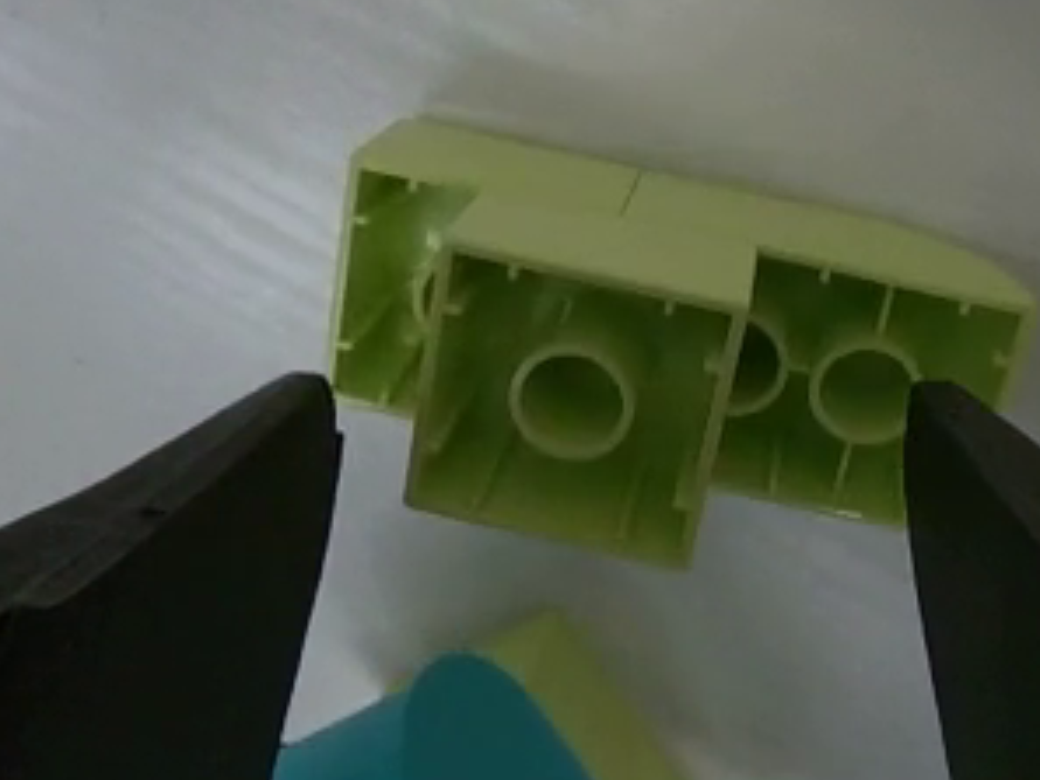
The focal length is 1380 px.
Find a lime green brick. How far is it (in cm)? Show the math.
Location: (586, 330)
Opposite edges: (543, 533), (606, 217)
Apparent span = √((606 - 543)² + (533 - 217)²) = 322 px
True span ≈ 3.4 cm
Distance = focal length × true span / apparent span = 1380 × 3.4 / 322 = 14.6 cm
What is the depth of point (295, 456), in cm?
13.5
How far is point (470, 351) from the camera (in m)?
0.15
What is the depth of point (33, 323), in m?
0.19
